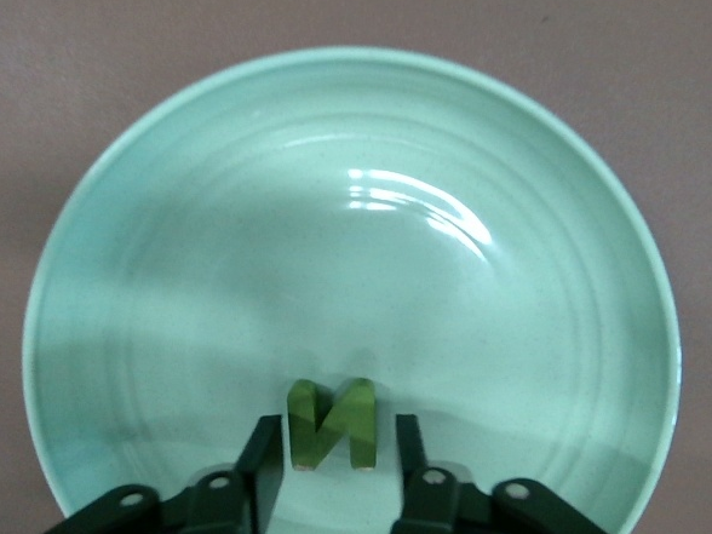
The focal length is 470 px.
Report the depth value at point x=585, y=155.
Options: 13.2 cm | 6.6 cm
13.2 cm
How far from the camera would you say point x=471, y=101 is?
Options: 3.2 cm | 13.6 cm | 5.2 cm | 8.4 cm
13.6 cm
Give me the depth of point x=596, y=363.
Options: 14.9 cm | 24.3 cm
14.9 cm
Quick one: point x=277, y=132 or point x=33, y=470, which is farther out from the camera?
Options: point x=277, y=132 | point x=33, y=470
point x=33, y=470
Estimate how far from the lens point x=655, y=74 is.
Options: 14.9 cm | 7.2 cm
14.9 cm
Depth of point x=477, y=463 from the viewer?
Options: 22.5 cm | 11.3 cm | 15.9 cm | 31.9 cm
15.9 cm
